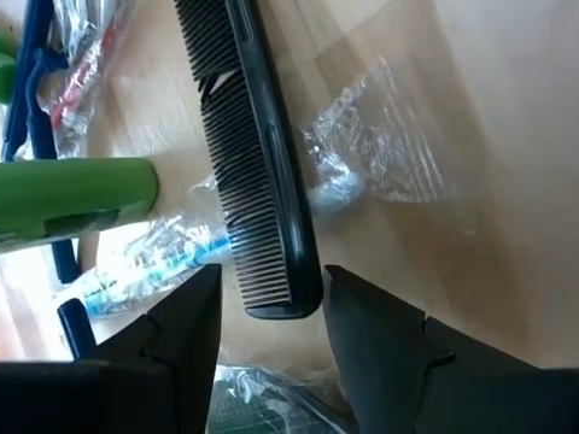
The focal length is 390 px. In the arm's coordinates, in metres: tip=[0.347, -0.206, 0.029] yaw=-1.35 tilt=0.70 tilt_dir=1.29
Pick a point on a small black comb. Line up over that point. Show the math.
Small black comb: pixel (253, 156)
Where the gripper would land: (272, 289)
Error right in the picture ≈ -0.005 m
Error up in the picture ≈ 0.037 m
Picture right, in the arm's axes = (cos(yaw), sin(yaw)) = (cos(-1.35), sin(-1.35)) = (0.219, -0.976)
Picture up, in the arm's axes = (-sin(yaw), cos(yaw)) = (0.976, 0.219)
Move = error right × picture right + error up × picture up = -0.005 × (0.219, -0.976) + 0.037 × (0.976, 0.219) = (0.035, 0.013) m
Goal = tip + move = (0.347, -0.206) + (0.035, 0.013) = (0.382, -0.193) m
Distance to move = √(0.035² + 0.013²) = 0.037 m
Lined up before the move (within 0.02 m)? 0.037 ≥ 0.02, so no
